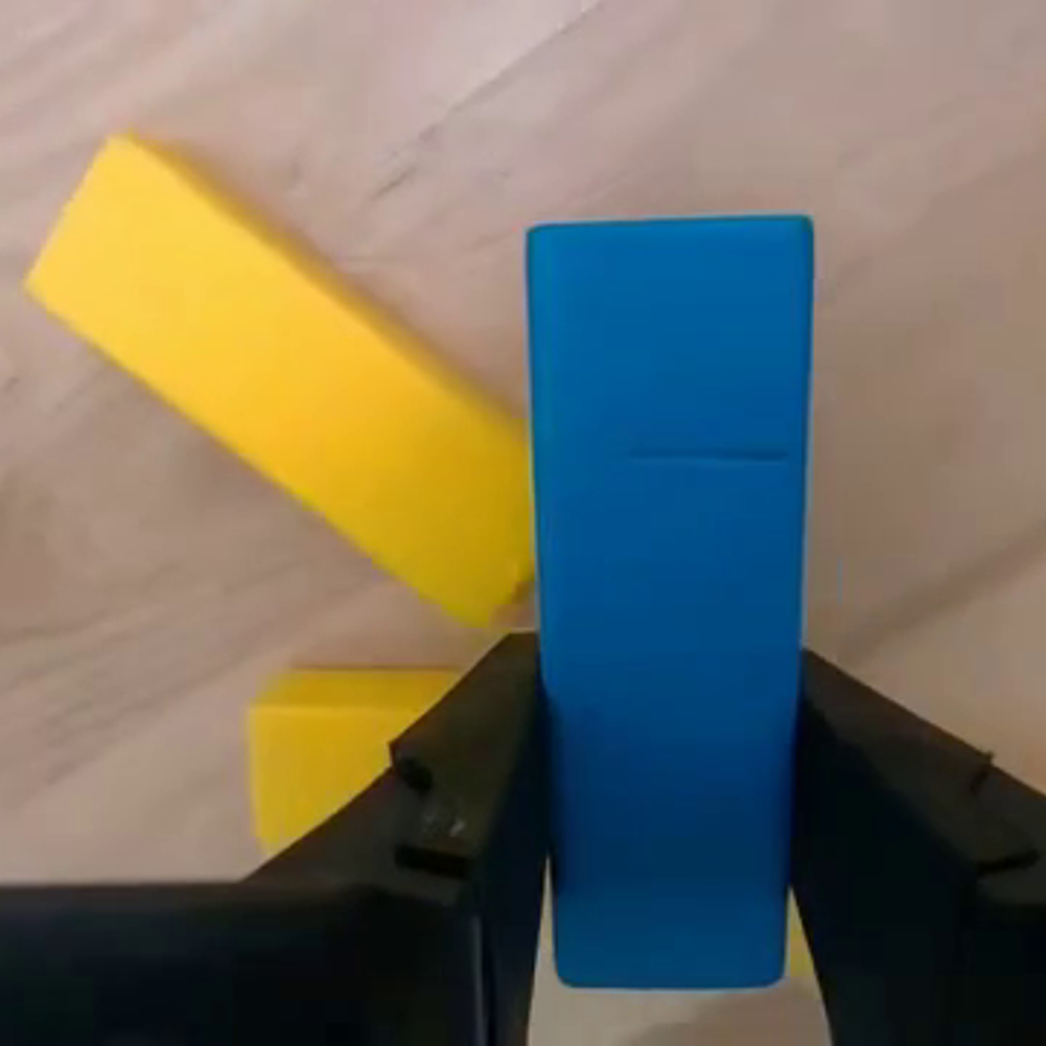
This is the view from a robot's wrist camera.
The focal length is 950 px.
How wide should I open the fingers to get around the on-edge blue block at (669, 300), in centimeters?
About 2.4 cm, judging by the image.
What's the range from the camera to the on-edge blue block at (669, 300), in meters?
The depth is 0.082 m.
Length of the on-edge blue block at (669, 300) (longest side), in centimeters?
I'd put the on-edge blue block at (669, 300) at 7.5 cm.
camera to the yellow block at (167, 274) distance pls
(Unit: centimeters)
Its depth is about 12.0 cm.
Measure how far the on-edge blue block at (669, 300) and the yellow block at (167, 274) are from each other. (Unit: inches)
They're about 2.9 in apart.
